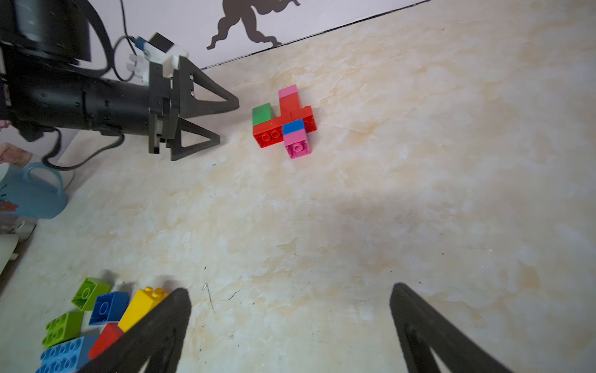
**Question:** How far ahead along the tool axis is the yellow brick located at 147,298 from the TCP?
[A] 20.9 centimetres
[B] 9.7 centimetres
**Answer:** [B] 9.7 centimetres

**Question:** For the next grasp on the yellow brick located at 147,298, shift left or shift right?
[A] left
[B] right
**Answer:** [A] left

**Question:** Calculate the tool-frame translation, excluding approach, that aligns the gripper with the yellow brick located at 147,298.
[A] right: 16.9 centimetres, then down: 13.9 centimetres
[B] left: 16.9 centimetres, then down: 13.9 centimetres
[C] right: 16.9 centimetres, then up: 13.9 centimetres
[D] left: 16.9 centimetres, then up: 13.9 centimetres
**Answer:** [B] left: 16.9 centimetres, then down: 13.9 centimetres

